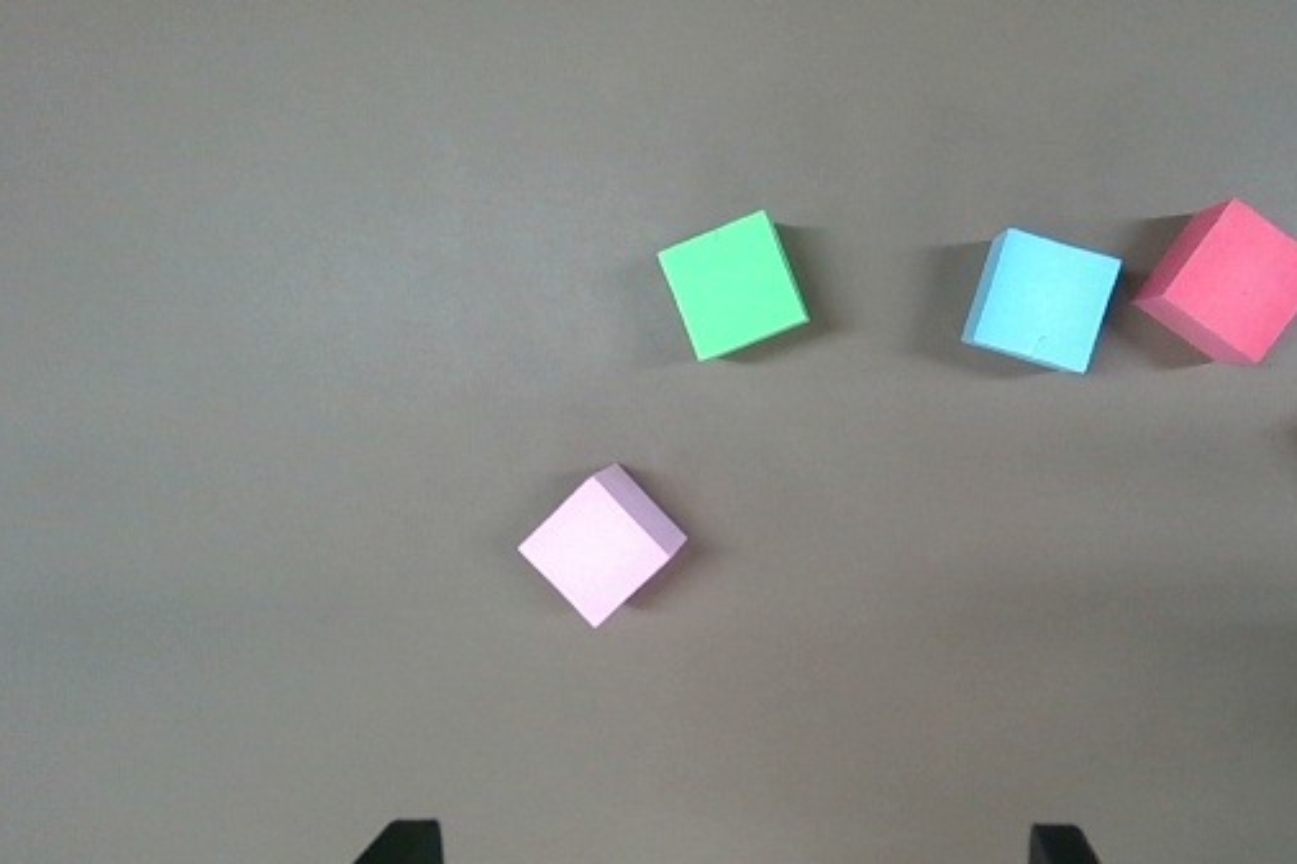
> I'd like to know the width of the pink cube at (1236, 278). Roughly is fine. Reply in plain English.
The pink cube at (1236, 278) is roughly 0.07 m across.
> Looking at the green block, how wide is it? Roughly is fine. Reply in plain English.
A gripper closing on the green block needs an opening of about 0.06 m.
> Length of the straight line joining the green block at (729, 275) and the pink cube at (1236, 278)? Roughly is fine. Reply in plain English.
Measured point to point, the green block at (729, 275) and the pink cube at (1236, 278) are 0.26 m apart.
